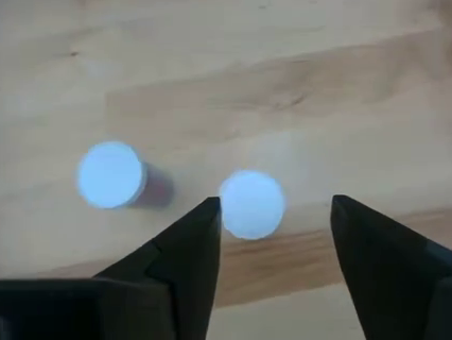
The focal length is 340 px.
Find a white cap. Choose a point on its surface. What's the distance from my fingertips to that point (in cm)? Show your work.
Where the fingertips would meet: at (276, 212), depth ~ 11.0 cm
White cap: at (111, 169), depth ~ 13.2 cm
Forward = object depth - fingertip depth = 13.2 - 11.0 = 2.2 cm
Right of the fingertips ~ -6.1 cm
Down from the fingertips ~ -1.2 cm
Distance = sqrt(forward**2 + right**2 + down**2) = sqrt(2.2**2 + (-6.1)**2 + (-1.2)**2) = 6.6 cm
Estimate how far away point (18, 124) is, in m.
0.20
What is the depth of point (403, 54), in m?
0.20
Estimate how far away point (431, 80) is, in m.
0.20
